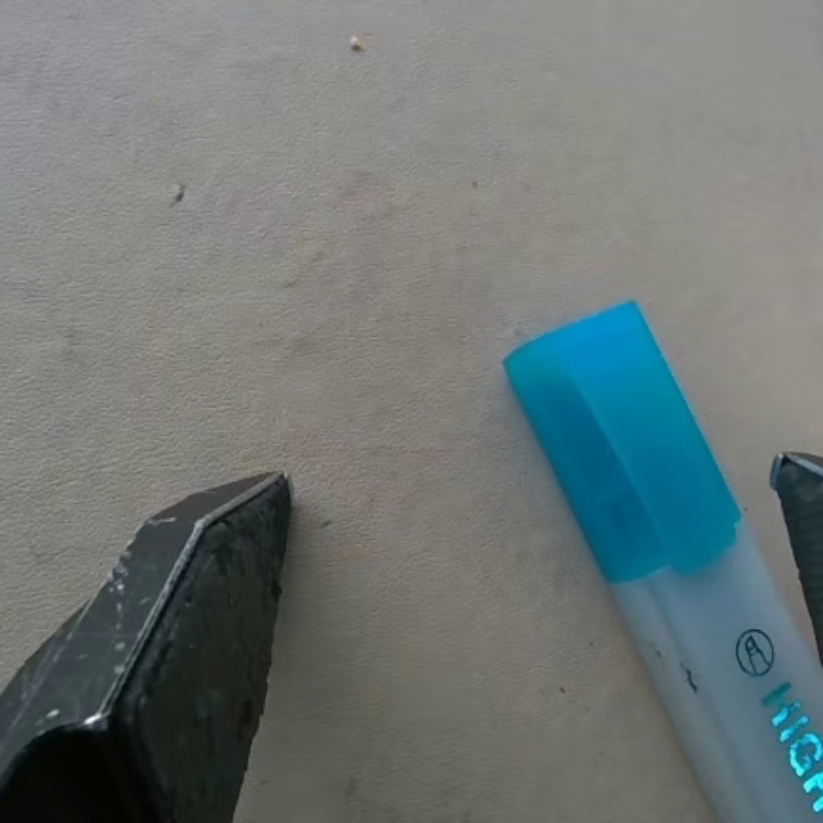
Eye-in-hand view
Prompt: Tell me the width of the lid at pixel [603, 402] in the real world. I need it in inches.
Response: 0.8 in.

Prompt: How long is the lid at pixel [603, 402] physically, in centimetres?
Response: 3.9 cm.

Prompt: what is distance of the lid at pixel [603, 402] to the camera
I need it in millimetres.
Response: 107 mm.

